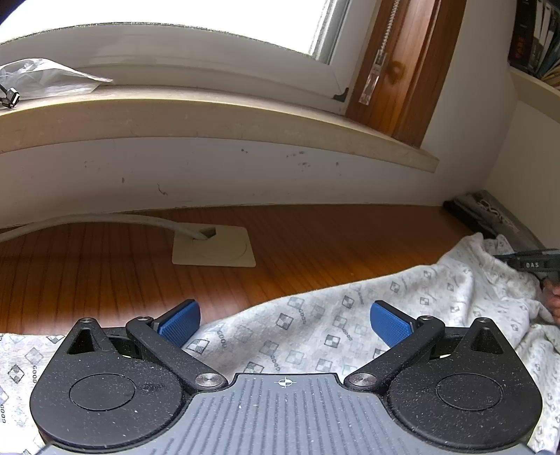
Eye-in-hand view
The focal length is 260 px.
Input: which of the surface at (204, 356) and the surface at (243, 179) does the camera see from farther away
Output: the surface at (243, 179)
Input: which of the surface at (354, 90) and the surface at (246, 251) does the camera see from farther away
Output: the surface at (354, 90)
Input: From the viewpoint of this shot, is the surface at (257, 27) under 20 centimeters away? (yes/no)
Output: no
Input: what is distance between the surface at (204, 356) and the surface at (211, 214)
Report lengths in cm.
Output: approximately 16.5 centimeters
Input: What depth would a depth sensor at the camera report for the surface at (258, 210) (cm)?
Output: approximately 28.9 centimeters
